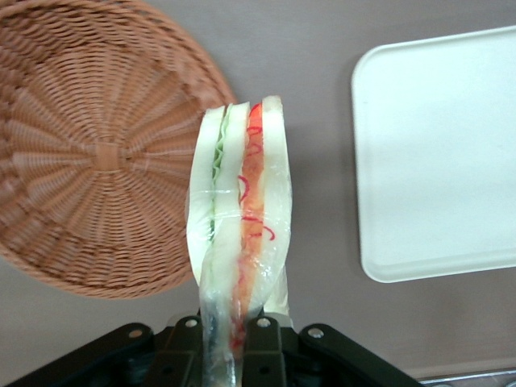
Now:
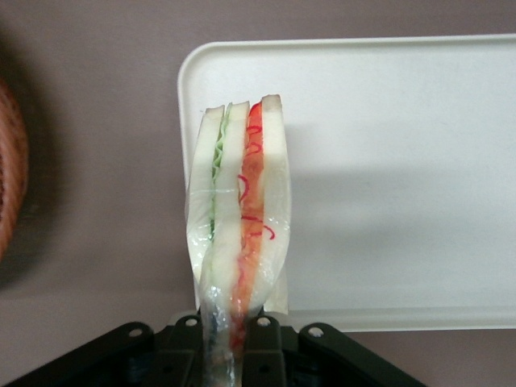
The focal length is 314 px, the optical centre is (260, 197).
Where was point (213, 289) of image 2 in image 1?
moved
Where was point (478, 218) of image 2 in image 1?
out of view
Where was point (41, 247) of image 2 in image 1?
hidden
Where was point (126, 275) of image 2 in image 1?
[299, 244]
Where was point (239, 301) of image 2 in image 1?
moved
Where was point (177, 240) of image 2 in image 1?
[342, 211]
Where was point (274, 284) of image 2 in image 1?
moved
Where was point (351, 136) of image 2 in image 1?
[486, 109]
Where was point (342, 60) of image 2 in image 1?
[482, 46]
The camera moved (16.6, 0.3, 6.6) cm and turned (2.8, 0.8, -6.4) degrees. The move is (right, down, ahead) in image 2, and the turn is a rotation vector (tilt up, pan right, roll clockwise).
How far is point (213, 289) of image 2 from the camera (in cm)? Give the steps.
Match in image 1: it moved, so can't triangulate
Depth by eye ≈ 13.0 cm
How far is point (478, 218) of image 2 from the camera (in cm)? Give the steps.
Match in image 1: out of view, so can't triangulate
Depth by eye ≈ 29.0 cm
